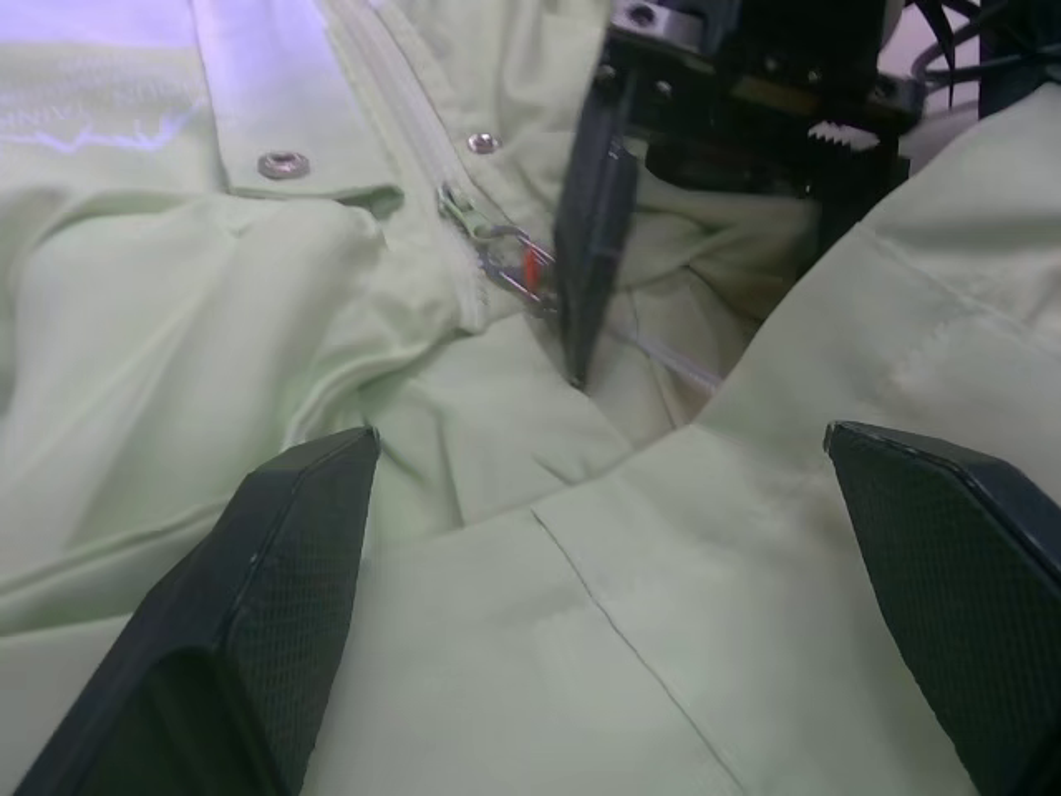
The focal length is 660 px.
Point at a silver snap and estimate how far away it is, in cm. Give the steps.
Pixel: (280, 165)
Opposite edges: (257, 165), (309, 165)
Apparent size = 309 - 257 = 52 px
True size: about 1.3 cm
Depth = focal length * true size / apparent size = 660 * 1.3 / 52 = 16.5 cm
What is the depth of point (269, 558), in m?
0.07
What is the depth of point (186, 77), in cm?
19.6
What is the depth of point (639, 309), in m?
0.16
